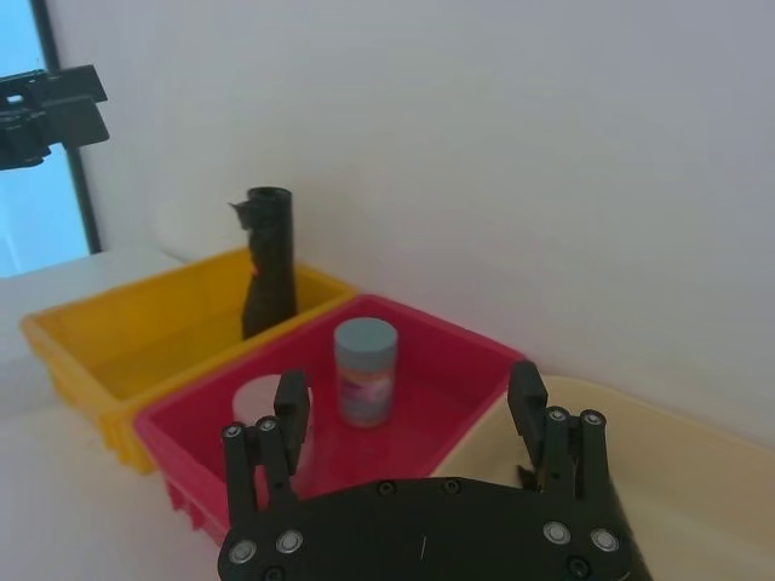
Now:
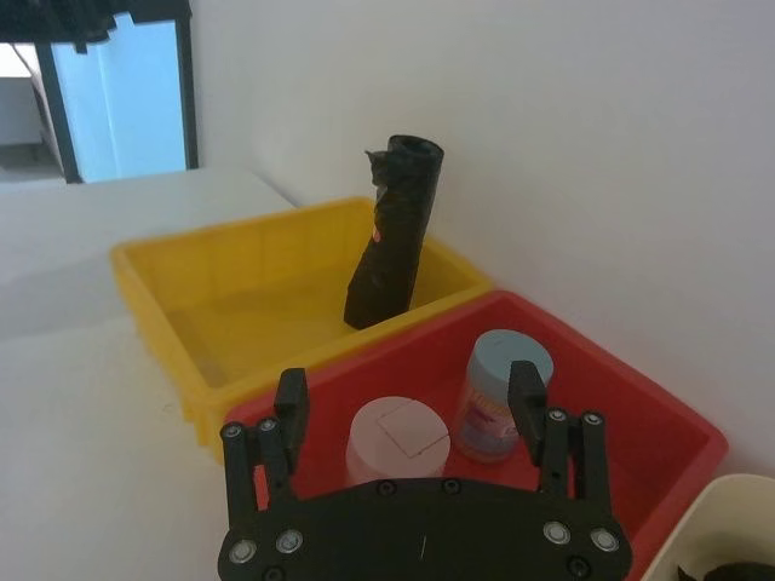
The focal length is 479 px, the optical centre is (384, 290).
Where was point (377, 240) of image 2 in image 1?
[256, 274]
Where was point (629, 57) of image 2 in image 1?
[399, 106]
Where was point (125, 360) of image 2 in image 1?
[46, 414]
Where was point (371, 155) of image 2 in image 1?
[235, 206]
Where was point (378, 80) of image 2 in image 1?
[240, 149]
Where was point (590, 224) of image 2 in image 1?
[409, 228]
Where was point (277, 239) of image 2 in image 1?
[175, 291]
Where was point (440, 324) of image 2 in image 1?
[311, 326]
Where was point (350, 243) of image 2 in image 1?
[243, 286]
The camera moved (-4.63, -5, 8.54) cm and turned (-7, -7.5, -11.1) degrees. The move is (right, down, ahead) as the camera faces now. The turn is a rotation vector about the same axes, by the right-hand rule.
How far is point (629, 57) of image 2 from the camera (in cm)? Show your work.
Match in image 1: (399, 106)
Lens distortion: small
Without the rotation = (399, 106) rotated by (7, 7.5, 11.1) degrees = (509, 45)
Shift in x = 509 - 629 = -120 px
Pixels from centre = 509 - 384 = 125 px
Depth = (focal length * move right - pixels from centre * move ahead) / shift = (479 * (-4.63) - 125 * 8.54) / (-120) = (-2217.77 - 1067.5) / (-120) = -3285.27 / (-120) = 27.4 cm
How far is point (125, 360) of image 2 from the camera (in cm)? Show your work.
Match in image 1: (46, 414)
Lens distortion: small
Without the rotation = (46, 414) rotated by (7, 7.5, 11.1) degrees = (126, 291)
Shift in y = 291 - 360 = -69 px
Pixels from centre = 291 - 290 = 1 px
Depth = (focal length * move down - pixels from centre * move ahead) / shift = (479 * (-5) - 1 * 8.54) / (-69) = (-2395 - 8.54) / (-69) = -2403.54 / (-69) = 34.8 cm
